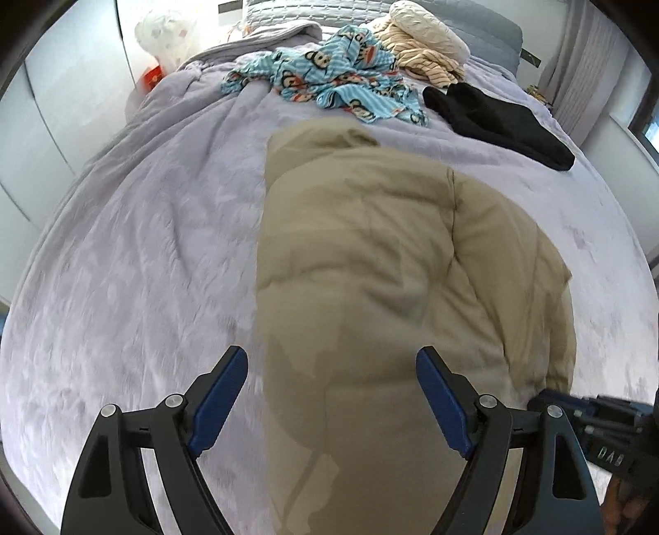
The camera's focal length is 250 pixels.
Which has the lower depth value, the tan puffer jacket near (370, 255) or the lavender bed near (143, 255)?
tan puffer jacket
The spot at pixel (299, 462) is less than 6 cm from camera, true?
No
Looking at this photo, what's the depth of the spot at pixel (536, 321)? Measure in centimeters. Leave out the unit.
13.8
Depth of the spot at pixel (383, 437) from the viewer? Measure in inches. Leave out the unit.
4.7
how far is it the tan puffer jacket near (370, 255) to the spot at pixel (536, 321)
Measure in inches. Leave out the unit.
5.2
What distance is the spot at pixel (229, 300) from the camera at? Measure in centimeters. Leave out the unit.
24.5
